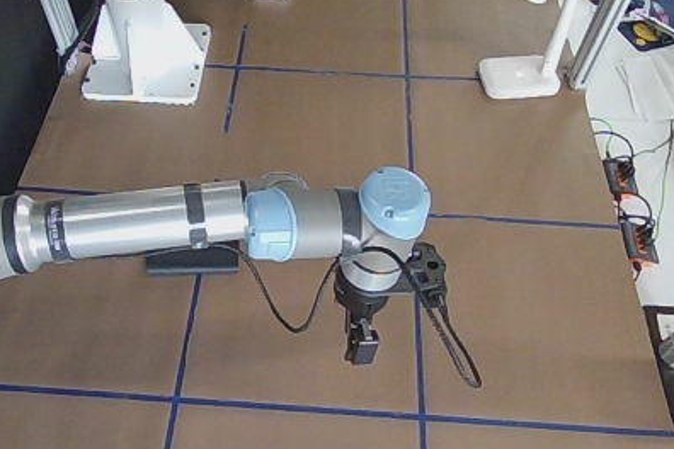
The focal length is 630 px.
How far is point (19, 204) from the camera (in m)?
0.732
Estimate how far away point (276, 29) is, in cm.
156.8
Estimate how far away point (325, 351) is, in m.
1.071
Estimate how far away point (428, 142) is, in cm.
134.9
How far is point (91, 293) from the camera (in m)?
1.137
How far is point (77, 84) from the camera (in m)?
1.445
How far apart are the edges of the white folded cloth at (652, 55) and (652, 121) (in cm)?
21.7
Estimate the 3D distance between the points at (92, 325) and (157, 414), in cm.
20.6
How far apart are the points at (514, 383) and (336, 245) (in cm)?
55.1
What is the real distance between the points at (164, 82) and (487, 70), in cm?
74.3
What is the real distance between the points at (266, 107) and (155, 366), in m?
0.632
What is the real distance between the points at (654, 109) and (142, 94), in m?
1.233
